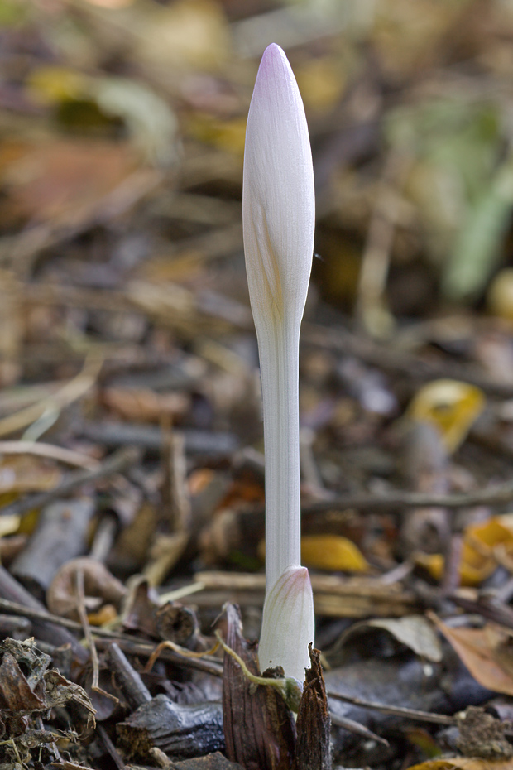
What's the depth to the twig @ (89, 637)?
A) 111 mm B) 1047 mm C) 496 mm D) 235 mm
D)
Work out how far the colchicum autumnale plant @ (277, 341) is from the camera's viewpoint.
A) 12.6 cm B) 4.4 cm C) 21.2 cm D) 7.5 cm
C)
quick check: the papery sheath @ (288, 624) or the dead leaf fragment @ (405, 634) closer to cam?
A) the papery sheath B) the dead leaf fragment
A)
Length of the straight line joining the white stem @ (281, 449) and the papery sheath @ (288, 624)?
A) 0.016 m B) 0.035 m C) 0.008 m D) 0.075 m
B)
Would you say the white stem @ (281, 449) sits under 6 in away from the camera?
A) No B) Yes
A)
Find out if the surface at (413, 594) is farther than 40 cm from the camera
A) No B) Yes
A)
